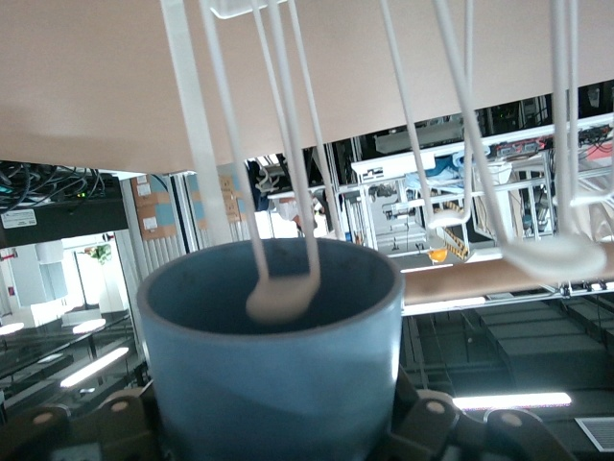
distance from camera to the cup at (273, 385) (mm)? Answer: Approximately 92 mm
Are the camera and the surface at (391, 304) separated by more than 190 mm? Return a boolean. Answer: False
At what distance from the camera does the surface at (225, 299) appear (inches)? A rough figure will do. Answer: Approximately 6 in
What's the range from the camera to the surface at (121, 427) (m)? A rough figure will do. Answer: Approximately 0.10 m
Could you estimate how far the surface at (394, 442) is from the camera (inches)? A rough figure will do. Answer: Approximately 3 in
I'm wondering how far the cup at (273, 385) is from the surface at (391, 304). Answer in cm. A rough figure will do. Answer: Approximately 4 cm
